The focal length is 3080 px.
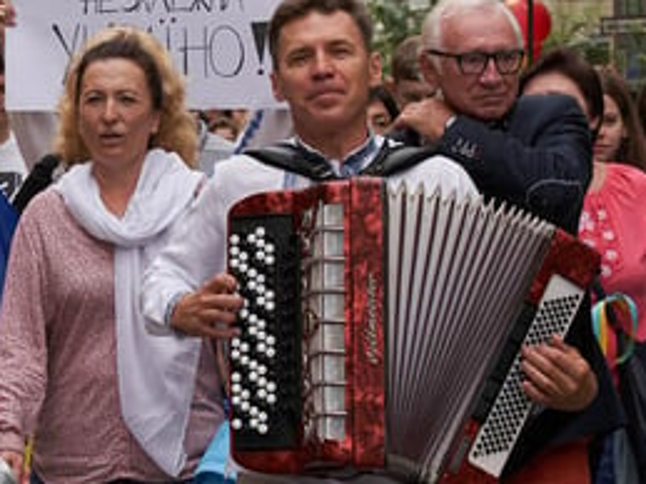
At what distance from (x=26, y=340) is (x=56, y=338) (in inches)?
4.5

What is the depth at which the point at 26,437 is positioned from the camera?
7085mm

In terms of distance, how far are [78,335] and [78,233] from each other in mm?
252

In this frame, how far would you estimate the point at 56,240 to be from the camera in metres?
7.31

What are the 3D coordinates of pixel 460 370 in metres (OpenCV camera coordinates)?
(0.28, 0.26, 6.32)

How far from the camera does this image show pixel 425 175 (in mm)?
6603

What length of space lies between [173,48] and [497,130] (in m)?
3.85

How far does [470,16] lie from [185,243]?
831mm

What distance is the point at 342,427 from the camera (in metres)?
6.23

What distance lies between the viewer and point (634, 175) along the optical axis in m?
8.28

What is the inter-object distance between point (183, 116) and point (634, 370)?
143 centimetres

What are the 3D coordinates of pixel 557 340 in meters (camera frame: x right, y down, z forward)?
(0.48, 0.20, 6.39)

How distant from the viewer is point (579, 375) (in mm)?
6451

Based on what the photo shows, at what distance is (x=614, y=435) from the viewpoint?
8.18 m

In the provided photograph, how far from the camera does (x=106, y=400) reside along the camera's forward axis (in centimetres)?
719

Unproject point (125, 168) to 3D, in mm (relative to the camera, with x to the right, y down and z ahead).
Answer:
(-473, -177, 7409)

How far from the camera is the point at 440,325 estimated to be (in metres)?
6.27
